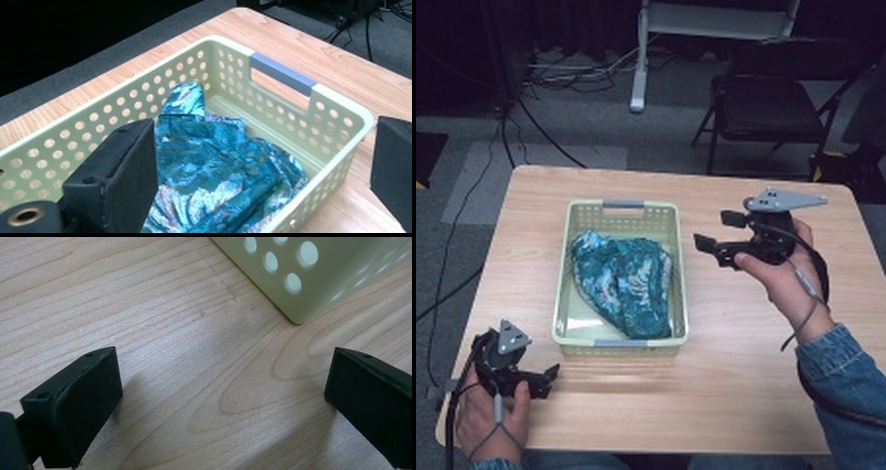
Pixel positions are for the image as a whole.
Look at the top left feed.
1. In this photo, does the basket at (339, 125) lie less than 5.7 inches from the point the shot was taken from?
No
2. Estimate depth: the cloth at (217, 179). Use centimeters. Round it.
~27 centimeters
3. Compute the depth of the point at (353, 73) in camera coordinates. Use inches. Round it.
~17 inches
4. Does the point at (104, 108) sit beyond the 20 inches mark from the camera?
No
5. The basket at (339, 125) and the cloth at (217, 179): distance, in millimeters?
~119 millimeters
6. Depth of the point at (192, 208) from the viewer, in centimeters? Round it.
~26 centimeters
